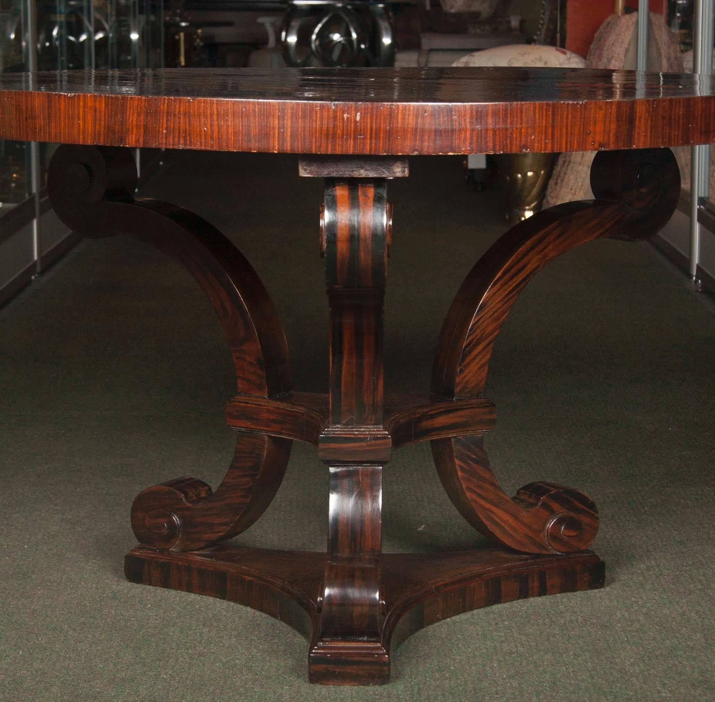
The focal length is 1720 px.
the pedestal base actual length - 0.64 m.
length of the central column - 0.66 m.
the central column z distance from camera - 2.19 m.
